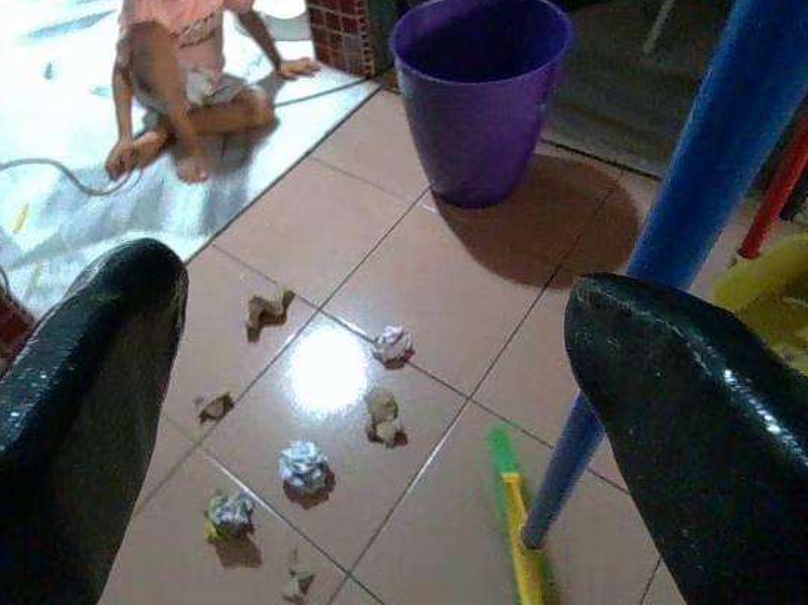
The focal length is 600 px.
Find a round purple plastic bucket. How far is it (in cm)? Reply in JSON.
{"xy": [480, 88], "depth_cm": 82.9}
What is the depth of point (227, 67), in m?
1.414
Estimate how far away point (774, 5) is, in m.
0.115
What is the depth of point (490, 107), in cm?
85.5
